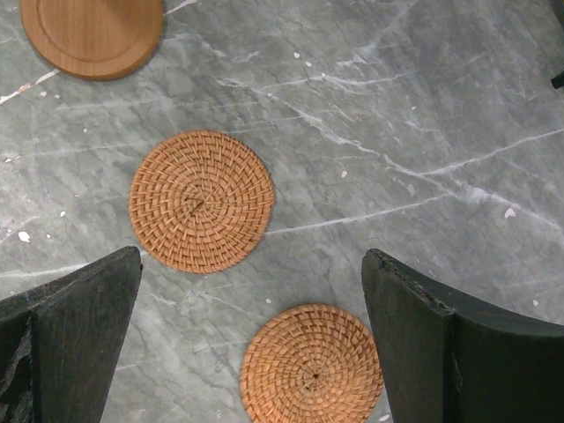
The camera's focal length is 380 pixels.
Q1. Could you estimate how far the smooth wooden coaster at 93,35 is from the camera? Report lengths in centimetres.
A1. About 25.3 centimetres.

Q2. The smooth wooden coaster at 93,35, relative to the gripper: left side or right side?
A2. Pretty sure it's left.

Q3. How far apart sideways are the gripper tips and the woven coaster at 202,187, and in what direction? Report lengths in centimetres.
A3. Best guess: 3.8 centimetres left.

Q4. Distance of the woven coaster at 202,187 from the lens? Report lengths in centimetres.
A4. Its depth is about 26.4 centimetres.

